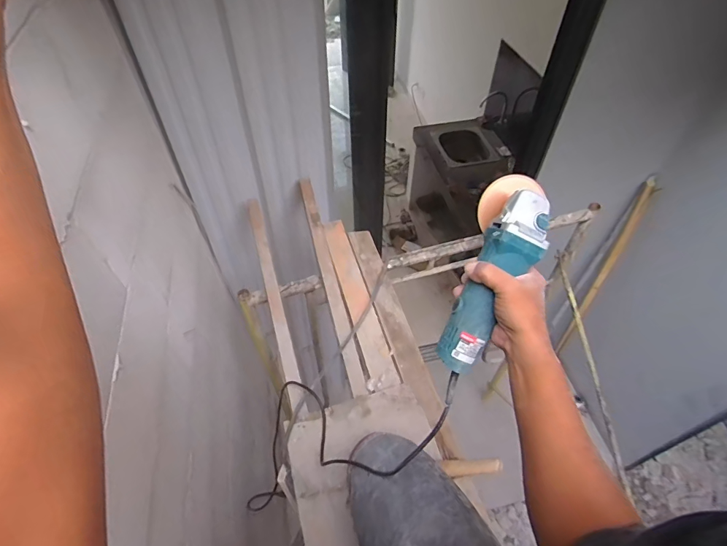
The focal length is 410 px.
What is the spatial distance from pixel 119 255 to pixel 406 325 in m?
0.683

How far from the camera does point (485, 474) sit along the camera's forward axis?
0.869 m

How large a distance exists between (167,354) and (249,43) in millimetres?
844

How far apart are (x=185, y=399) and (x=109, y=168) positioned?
584 mm

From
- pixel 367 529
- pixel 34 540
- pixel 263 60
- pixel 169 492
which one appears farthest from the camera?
pixel 263 60

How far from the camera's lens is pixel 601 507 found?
0.399m

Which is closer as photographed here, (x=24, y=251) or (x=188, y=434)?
(x=24, y=251)

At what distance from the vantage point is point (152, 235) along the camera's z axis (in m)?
1.013

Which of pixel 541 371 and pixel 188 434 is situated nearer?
pixel 541 371

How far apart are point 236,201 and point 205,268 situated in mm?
267

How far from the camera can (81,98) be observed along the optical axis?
2.553 ft

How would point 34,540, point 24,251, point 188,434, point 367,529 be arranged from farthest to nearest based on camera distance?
point 188,434 > point 367,529 > point 24,251 > point 34,540

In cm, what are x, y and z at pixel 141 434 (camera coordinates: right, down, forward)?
(-42.2, 30.7, 76.7)

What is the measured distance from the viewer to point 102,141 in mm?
830

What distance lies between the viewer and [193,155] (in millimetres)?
1318

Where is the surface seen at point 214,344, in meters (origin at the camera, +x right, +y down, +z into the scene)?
(-0.522, 0.251, 1.430)

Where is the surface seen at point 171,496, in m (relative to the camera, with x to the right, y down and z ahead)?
(-0.407, 0.474, 0.852)

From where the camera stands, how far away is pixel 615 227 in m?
2.150

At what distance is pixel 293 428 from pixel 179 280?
55.6cm

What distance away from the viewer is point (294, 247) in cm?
168.8

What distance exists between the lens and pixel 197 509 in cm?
99.1

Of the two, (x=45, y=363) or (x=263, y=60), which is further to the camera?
(x=263, y=60)

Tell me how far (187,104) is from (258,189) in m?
0.355
